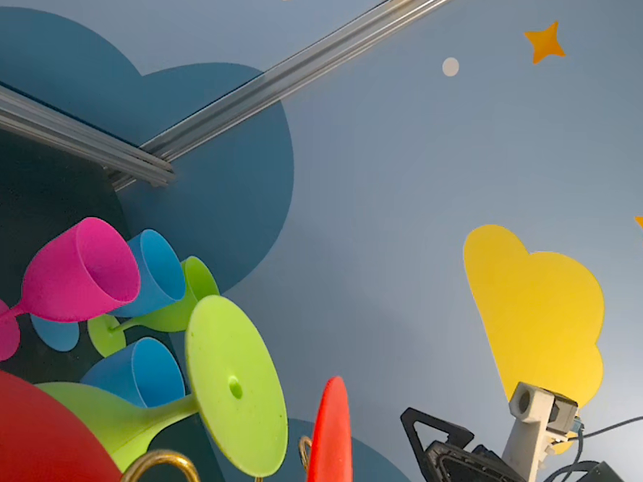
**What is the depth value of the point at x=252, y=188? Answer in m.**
It's roughly 0.872 metres from the lens.

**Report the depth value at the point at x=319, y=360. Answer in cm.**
It's 83.6 centimetres away.

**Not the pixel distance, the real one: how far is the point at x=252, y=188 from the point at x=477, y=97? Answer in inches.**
I'd say 15.1 inches.

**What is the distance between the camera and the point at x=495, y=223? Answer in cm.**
Roughly 78.9 centimetres from the viewpoint.

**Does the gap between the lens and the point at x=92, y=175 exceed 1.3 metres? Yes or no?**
No.

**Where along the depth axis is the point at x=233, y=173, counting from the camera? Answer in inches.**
The camera is 34.6 inches from the point at x=233, y=173.

